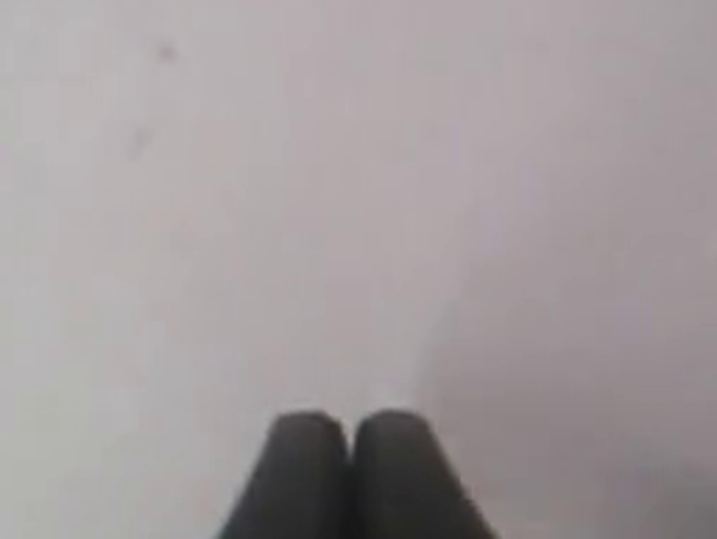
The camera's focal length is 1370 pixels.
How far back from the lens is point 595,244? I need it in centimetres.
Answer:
13.4
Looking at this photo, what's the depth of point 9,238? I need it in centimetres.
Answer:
15.3
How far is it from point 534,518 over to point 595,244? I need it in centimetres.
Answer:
2.9
